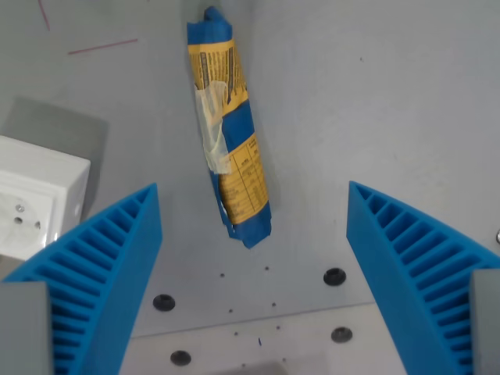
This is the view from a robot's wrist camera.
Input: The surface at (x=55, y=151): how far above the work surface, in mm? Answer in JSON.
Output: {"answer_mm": 0}
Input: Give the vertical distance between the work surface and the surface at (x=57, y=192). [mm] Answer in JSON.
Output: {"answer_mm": 46}
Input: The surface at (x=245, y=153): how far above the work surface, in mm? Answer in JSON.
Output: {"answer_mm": 24}
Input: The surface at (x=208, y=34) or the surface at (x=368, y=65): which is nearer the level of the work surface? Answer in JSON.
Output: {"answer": "surface at (x=368, y=65)"}
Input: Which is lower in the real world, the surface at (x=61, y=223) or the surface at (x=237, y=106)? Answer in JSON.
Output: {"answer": "surface at (x=237, y=106)"}
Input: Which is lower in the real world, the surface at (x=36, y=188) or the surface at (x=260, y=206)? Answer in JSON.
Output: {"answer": "surface at (x=260, y=206)"}
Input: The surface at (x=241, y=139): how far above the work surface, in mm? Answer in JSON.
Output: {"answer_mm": 23}
